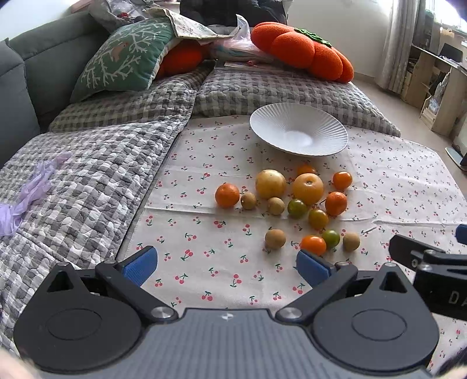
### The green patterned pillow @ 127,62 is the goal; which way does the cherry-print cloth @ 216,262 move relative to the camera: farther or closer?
farther

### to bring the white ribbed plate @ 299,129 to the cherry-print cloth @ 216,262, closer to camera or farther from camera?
closer

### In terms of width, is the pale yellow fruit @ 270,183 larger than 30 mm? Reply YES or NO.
YES

